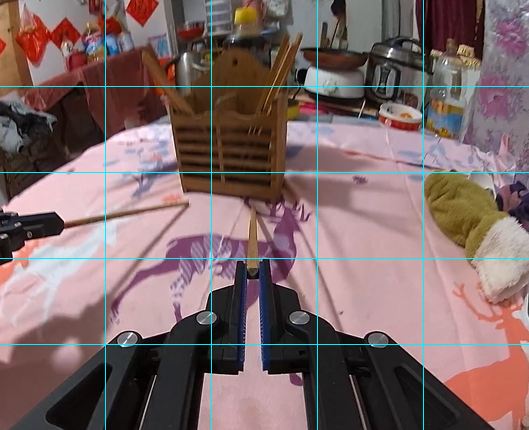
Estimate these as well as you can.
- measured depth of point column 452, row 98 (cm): 47.8
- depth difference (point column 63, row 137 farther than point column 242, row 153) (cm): 141.9
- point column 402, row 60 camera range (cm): 64.4
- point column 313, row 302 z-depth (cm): 20.3
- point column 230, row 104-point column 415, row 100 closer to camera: point column 230, row 104
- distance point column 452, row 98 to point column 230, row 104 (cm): 59.1
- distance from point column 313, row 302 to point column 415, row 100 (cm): 83.7
